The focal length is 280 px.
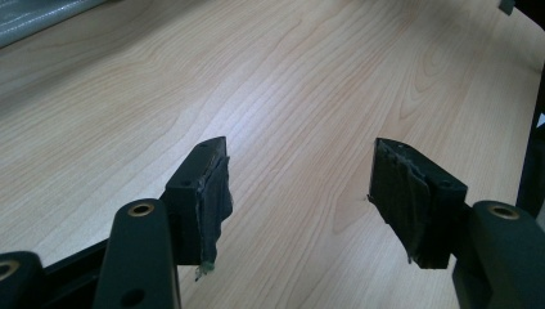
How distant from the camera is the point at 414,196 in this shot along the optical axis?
80 mm

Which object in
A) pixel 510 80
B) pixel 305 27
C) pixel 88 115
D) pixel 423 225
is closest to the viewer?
pixel 423 225

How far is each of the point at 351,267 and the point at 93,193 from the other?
0.527ft

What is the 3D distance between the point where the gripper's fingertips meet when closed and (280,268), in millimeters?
86

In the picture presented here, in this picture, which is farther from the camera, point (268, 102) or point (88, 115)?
point (268, 102)

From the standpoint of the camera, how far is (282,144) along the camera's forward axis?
20.1cm

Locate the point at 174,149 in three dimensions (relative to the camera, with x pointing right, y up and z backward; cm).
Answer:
(-6.2, 0.3, -17.7)

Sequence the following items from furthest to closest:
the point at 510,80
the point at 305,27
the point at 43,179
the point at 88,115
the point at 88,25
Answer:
the point at 510,80
the point at 305,27
the point at 88,25
the point at 88,115
the point at 43,179

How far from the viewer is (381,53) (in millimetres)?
278

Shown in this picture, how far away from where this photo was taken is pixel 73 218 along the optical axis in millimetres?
146

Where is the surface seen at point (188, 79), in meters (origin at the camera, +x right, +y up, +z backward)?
(-0.061, 0.054, -0.201)

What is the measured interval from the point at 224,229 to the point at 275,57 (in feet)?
0.482

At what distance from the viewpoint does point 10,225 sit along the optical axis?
137 millimetres

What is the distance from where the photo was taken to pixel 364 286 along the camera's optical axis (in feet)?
0.579

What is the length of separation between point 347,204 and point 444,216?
0.126 m

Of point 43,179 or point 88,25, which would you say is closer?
point 43,179

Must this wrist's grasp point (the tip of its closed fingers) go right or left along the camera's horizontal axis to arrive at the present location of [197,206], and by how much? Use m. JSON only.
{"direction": "left", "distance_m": 0.029}

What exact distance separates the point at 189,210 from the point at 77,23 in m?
0.196

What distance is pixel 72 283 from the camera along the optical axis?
0.061 m

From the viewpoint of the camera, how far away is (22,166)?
14.8cm

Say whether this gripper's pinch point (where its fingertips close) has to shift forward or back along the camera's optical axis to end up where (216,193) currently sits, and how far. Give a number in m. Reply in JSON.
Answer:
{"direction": "back", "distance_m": 0.025}

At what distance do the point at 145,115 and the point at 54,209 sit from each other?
7.2 cm

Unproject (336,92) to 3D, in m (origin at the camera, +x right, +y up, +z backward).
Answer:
(0.054, 0.053, -0.238)

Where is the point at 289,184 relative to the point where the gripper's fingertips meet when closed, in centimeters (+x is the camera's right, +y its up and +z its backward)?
(0.2, -1.9, -7.9)

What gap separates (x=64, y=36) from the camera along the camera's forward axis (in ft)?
0.611

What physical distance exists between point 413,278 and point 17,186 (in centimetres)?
24.3

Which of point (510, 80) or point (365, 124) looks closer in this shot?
point (365, 124)
